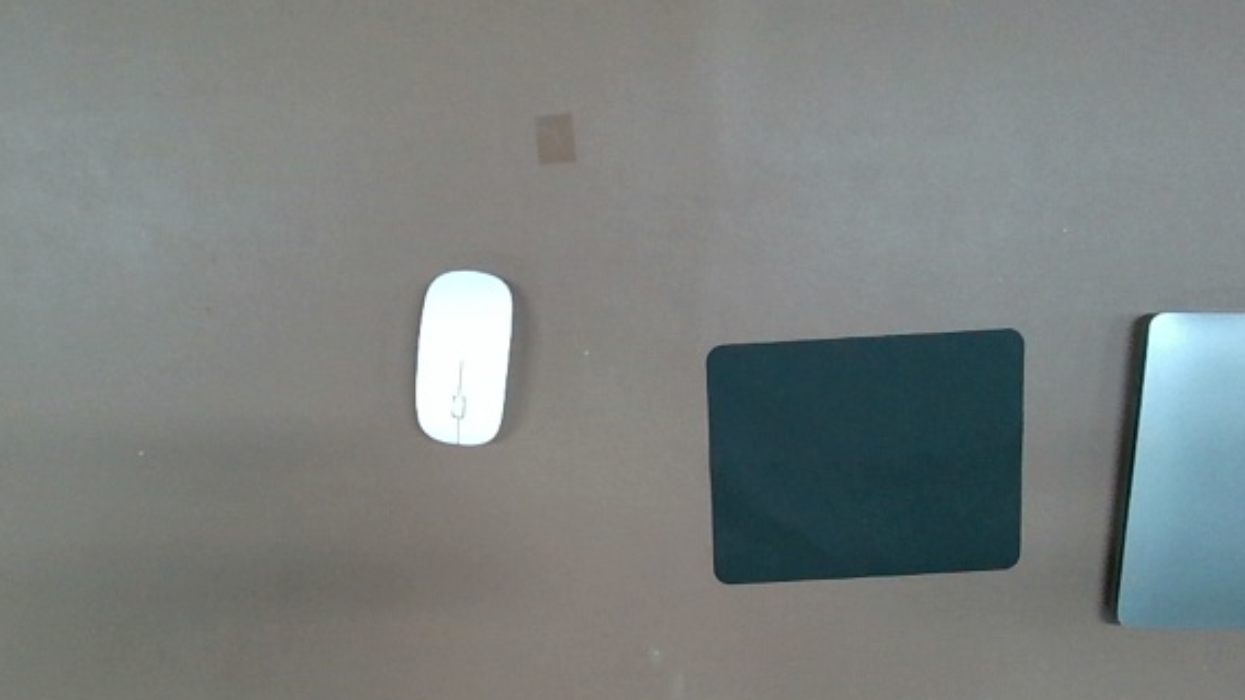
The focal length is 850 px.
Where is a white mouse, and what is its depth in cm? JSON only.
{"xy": [464, 322], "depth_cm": 53.7}
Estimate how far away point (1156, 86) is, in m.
0.52
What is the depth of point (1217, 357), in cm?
53.2
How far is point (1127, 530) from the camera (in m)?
0.55
